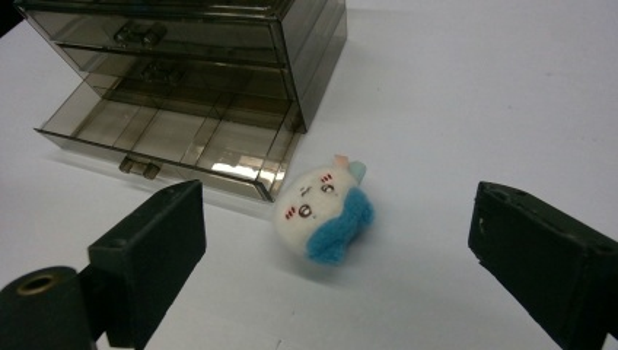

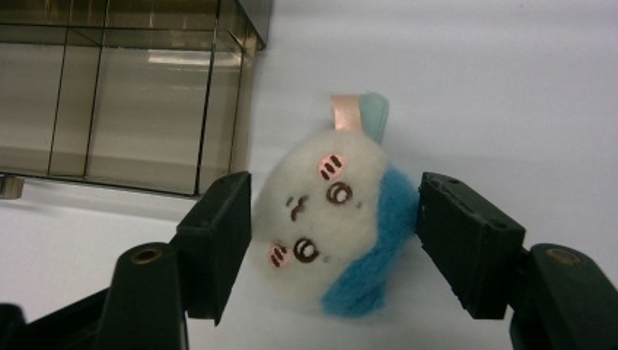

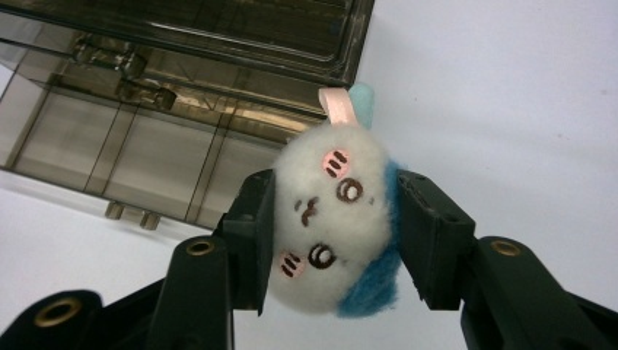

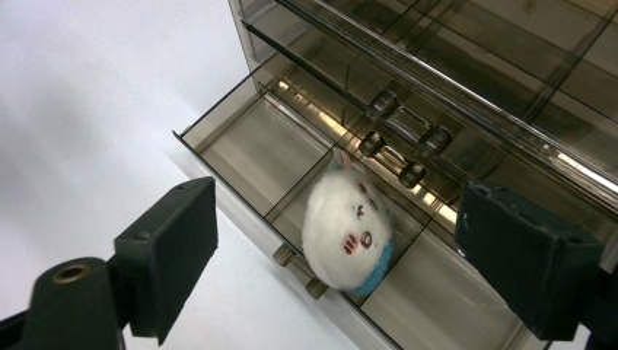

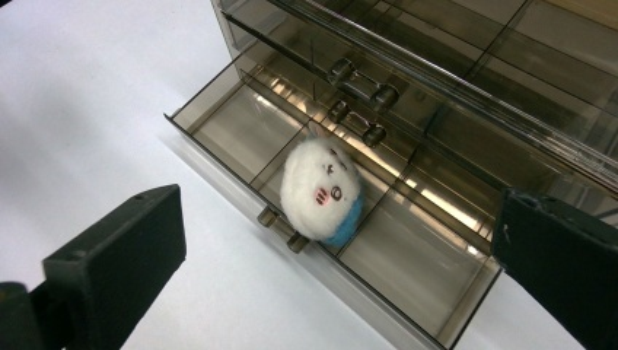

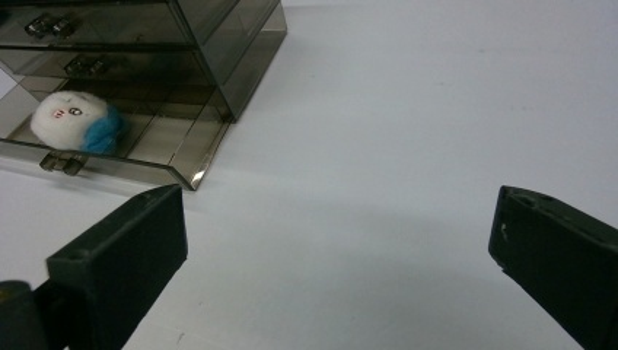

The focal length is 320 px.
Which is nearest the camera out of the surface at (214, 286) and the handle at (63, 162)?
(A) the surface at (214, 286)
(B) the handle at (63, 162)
A
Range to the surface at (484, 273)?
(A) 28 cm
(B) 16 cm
B
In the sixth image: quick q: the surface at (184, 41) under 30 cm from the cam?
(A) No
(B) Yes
B
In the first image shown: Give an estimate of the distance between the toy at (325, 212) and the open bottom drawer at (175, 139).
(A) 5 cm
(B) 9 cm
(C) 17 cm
C
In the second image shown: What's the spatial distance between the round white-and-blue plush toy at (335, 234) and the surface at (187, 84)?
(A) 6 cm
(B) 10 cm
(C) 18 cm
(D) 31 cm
B
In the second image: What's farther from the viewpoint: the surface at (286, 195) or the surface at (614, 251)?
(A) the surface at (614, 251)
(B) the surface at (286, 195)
A
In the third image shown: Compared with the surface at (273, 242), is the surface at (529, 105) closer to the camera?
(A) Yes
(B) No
B
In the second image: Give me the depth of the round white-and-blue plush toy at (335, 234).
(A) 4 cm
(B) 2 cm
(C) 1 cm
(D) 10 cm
D
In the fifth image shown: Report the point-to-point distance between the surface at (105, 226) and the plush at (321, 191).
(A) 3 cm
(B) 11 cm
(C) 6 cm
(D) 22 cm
B
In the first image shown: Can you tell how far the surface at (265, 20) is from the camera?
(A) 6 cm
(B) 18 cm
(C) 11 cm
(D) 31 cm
B
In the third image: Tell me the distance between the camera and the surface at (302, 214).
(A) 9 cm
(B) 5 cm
A
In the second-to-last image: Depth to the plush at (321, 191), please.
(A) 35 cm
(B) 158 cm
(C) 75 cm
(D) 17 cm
D
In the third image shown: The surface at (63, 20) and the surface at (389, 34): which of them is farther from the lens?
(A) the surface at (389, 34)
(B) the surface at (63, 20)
A
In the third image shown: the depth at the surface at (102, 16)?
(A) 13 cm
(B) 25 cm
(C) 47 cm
A
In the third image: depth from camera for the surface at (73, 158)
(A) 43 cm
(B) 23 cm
B
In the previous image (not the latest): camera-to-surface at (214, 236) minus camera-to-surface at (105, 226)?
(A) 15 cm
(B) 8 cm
A
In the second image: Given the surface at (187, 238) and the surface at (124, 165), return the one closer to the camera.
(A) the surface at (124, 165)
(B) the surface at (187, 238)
B
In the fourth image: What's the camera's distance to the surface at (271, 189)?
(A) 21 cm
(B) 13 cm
A
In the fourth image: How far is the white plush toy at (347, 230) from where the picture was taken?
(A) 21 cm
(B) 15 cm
B
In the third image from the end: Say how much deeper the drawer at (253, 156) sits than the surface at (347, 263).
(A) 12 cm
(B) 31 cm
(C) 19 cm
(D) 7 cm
D
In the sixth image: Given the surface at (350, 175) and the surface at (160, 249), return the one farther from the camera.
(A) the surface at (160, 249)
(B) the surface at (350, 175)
B
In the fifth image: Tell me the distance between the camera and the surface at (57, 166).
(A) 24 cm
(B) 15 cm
A
